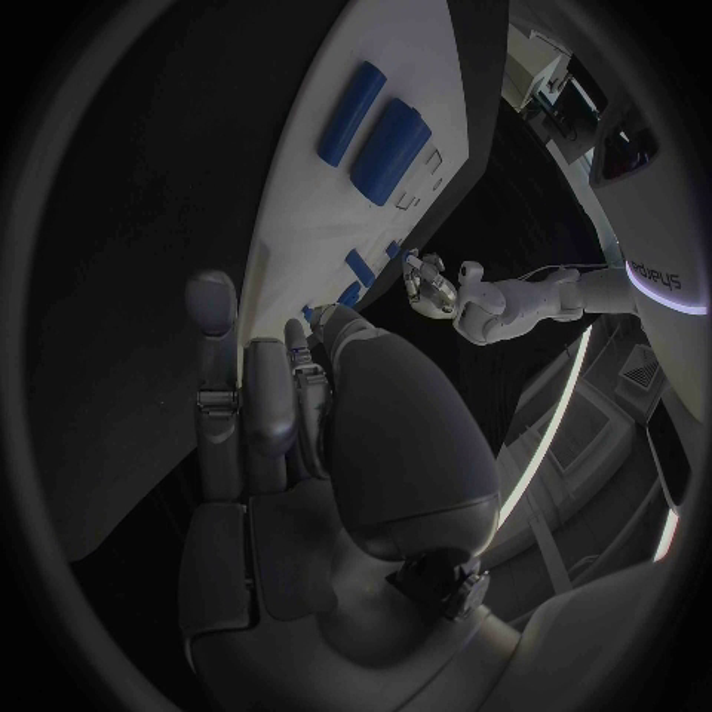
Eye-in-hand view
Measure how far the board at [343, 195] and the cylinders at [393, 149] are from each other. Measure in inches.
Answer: approx. 2.0 inches
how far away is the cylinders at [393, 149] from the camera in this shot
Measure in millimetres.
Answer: approx. 96 millimetres
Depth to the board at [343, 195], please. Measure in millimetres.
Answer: approx. 135 millimetres
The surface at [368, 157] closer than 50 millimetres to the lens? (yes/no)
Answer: no
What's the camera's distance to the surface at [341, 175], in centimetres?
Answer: approx. 11.6 centimetres
